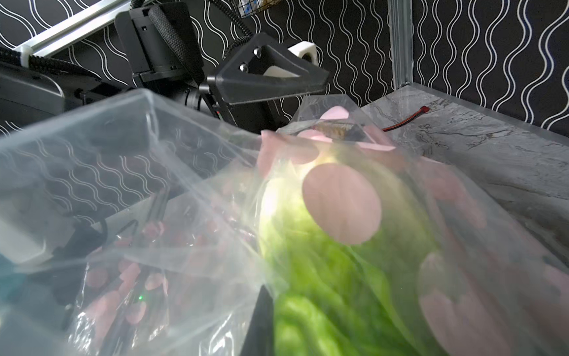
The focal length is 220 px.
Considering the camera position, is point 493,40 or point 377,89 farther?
point 377,89

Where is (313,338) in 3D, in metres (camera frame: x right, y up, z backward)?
(0.008, -0.044, -0.067)

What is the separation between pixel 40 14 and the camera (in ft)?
1.279

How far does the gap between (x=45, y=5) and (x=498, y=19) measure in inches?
31.32

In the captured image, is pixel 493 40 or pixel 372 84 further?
pixel 372 84

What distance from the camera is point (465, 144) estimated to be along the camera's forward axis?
1.251ft

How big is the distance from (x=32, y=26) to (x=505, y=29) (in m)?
0.841

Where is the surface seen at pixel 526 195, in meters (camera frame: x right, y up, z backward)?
(0.310, -0.020, -0.296)

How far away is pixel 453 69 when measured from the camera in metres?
0.478

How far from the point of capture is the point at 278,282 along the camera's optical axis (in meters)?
0.085

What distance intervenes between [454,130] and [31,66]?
0.595 metres

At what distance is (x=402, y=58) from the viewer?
585 mm

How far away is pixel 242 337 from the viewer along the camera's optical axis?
14.0 centimetres

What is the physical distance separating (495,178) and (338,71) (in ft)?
1.324

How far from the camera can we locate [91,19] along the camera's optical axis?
40.1 centimetres

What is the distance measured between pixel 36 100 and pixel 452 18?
657 millimetres

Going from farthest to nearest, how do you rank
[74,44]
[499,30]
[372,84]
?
[372,84]
[74,44]
[499,30]

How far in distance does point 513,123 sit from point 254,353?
518 millimetres

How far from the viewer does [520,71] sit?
37.4 centimetres

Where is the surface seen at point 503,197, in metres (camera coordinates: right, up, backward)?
(0.289, -0.023, -0.303)

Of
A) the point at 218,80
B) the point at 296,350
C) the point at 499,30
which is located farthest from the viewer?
the point at 499,30

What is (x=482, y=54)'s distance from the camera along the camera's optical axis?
0.413 m

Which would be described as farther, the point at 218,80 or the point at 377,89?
the point at 377,89
